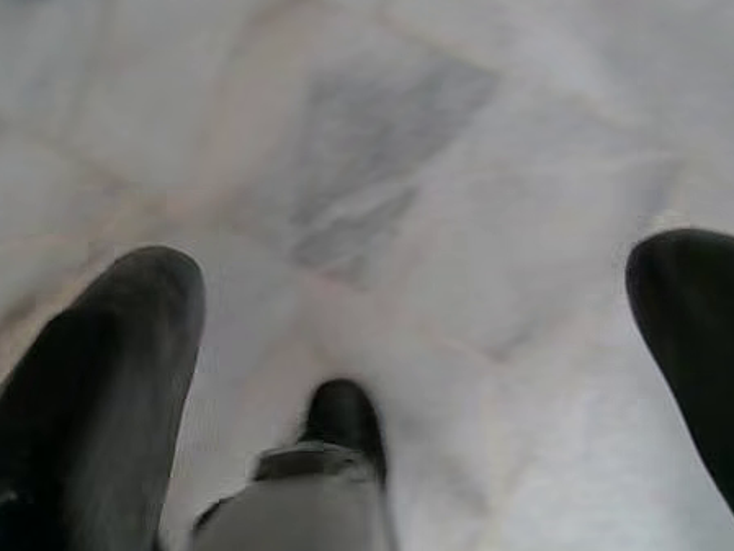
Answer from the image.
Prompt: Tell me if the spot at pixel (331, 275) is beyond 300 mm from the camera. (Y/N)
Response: Y.

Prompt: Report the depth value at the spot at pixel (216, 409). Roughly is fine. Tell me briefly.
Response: Estimated at 621 mm.

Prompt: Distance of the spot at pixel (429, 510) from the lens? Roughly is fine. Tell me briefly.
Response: Approximately 605 mm.

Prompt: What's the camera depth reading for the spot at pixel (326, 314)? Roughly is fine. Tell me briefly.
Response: Its depth is about 616 mm.

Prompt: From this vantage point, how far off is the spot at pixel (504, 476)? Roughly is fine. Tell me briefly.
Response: 599 mm from the camera.

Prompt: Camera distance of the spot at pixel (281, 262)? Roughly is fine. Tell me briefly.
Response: It's about 620 mm away.

